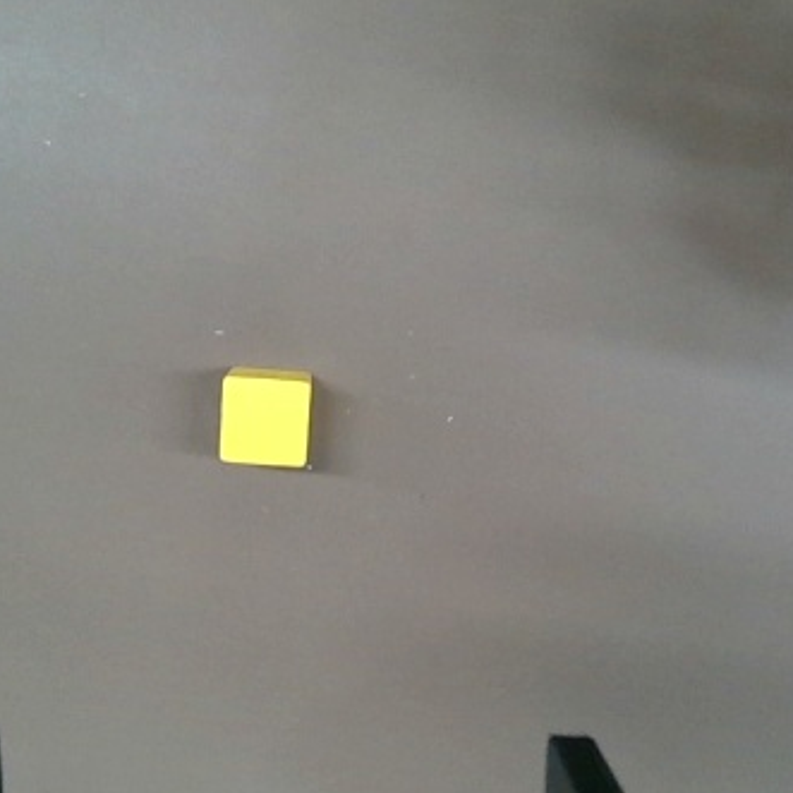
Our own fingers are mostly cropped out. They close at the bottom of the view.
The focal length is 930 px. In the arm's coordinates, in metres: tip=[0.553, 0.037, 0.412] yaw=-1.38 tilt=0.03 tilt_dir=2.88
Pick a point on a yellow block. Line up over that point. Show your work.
Yellow block: at (267, 403)
Where the gripper would land: (328, 421)
Offset right in the image ≈ -0.033 m
Offset up in the image ≈ 0.019 m
Image right, in the arm's axes = (cos(yaw), sin(yaw)) = (cos(-1.38), sin(-1.38)) = (0.190, -0.982)
Image up, in the arm's axes = (-sin(yaw), cos(yaw)) = (0.982, 0.190)
Move = offset right × image right + offset up × image up = -0.033 × (0.190, -0.982) + 0.019 × (0.982, 0.190) = (0.012, 0.036) m
Goal = tip + move = (0.553, 0.037) + (0.012, 0.036) = (0.565, 0.073) m
Distance to move = √(0.012² + 0.036²) = 0.038 m
Already lined up (within 0.02 m)? 0.038 ≥ 0.02, so no
